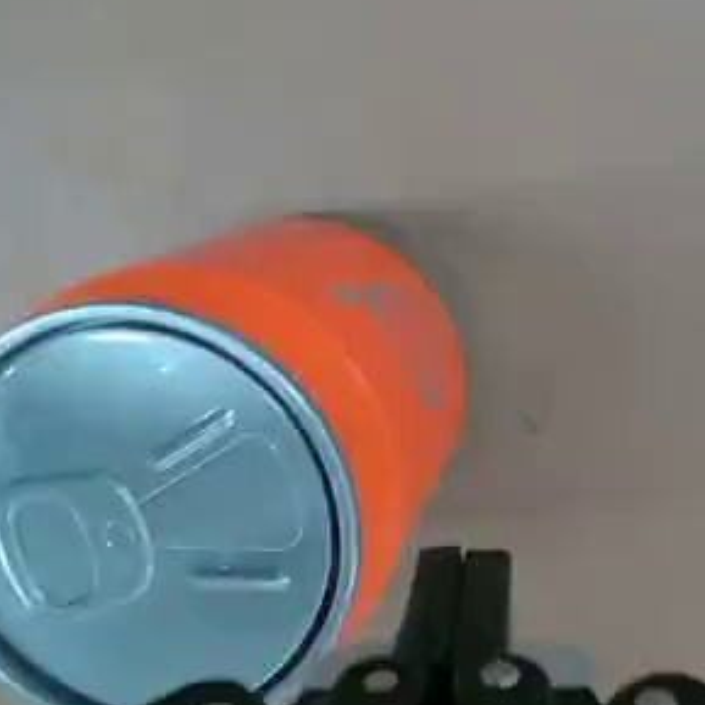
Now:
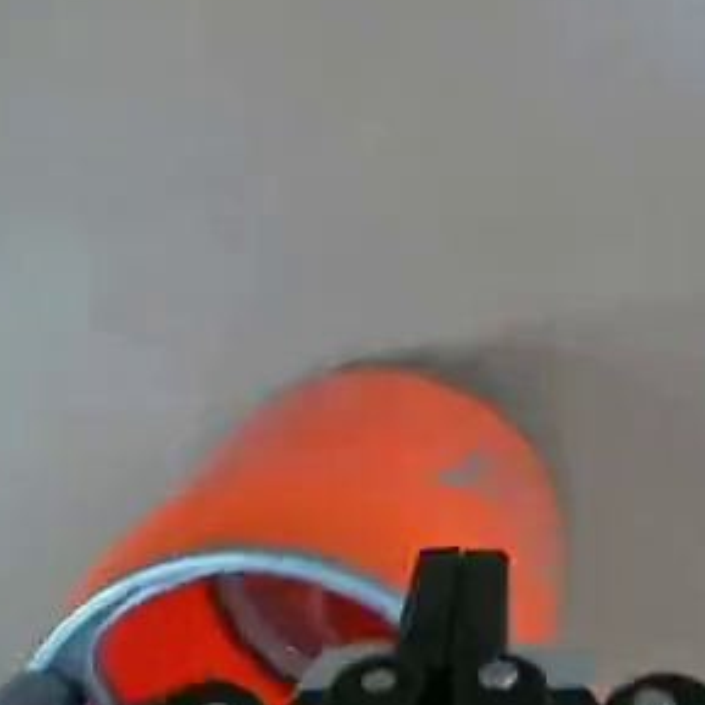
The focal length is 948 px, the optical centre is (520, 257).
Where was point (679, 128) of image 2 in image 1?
[627, 7]
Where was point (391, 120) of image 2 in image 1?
out of view
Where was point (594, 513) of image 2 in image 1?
[514, 371]
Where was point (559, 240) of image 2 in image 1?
[505, 105]
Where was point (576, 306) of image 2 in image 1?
[515, 170]
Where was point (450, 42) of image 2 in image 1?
out of view
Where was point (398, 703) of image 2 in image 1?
on the gripper
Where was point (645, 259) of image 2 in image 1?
[584, 131]
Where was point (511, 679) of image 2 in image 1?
on the gripper
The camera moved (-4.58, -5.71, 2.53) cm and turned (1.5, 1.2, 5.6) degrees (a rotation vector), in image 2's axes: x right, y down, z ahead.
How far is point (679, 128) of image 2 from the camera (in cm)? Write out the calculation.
Same point in image 1: (627, 7)
Lens distortion: small
Without the rotation = (627, 7) rotated by (-1.5, -1.2, -5.6) degrees = (583, 26)
Disparity in y = 26 - 128 = -102 px
Pixels from centre = 26 - 257 = -231 px
Depth = (focal length · move down - pixels from centre · move ahead) / disparity = (948 · (-5.71) - (-231) · 2.53) / (-102) = (-5413.08 - (-584.43)) / (-102) = -4828.65 / (-102) = 47.3 cm
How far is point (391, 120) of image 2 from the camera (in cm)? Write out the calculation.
Same point in image 1: out of view, so can't triangulate
Depth ≈ 47.6 cm
